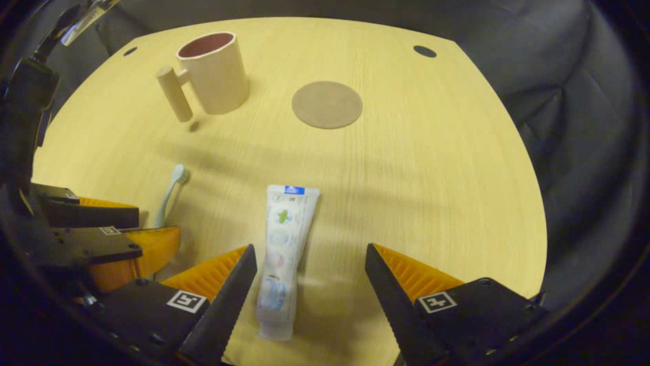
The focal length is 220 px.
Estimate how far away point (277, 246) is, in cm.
16.9
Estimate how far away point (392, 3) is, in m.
0.409
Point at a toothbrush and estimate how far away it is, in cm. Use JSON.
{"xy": [171, 191], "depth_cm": 20.4}
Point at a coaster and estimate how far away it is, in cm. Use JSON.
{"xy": [327, 104], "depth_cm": 29.2}
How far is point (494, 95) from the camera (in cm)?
32.4
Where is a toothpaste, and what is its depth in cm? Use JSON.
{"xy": [284, 256], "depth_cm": 16.3}
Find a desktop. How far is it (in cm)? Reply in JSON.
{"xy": [438, 174], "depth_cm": 23.0}
